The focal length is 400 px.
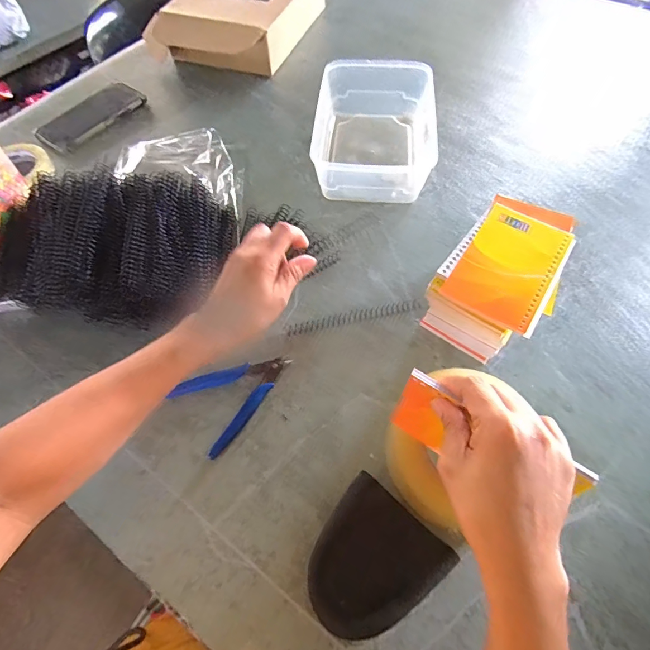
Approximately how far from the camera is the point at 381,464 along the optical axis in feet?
1.251

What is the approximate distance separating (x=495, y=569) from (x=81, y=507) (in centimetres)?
35.7

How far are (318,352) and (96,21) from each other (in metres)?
1.197

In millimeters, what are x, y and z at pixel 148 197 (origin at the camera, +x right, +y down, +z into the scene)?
(-195, -142, 446)

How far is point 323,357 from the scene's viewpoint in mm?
438

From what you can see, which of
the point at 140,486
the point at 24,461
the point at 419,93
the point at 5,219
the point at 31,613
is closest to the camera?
the point at 24,461

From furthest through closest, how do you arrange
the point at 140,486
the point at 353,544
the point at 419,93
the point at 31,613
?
1. the point at 31,613
2. the point at 419,93
3. the point at 140,486
4. the point at 353,544

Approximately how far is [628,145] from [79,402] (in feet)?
2.583

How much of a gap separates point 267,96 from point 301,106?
0.258ft

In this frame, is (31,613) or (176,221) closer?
(176,221)

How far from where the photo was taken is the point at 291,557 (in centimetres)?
35.0

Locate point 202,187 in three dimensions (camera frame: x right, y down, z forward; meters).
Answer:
(-0.152, -0.170, 0.497)

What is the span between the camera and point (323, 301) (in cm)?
47.6

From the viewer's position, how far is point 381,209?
54.9 centimetres

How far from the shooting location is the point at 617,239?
0.512 meters

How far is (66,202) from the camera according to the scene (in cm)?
43.1

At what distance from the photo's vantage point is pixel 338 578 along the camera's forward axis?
0.320 m

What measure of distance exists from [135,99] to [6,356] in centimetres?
46.8

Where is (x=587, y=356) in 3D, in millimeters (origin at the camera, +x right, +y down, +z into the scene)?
(283, 34, 433)

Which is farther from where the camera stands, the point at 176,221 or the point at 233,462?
the point at 176,221

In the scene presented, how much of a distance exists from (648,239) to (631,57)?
487 millimetres

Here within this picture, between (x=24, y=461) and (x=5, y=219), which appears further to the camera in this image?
(x=5, y=219)

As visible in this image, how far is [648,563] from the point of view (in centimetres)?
33.9
